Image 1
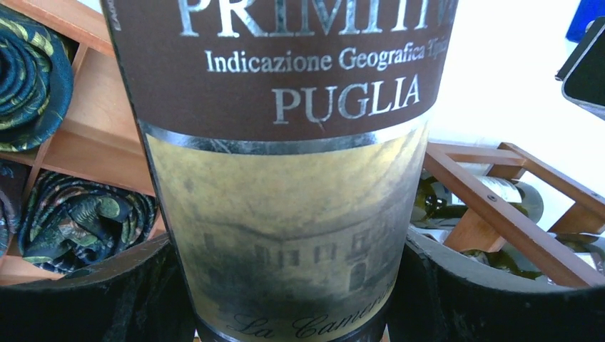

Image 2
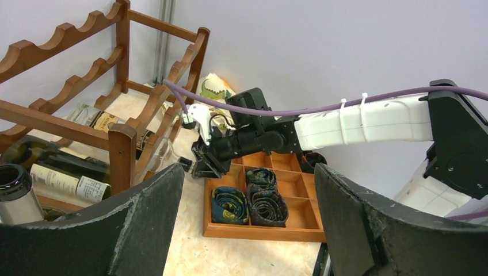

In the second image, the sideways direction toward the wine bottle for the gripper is left.
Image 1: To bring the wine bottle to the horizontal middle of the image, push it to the left.
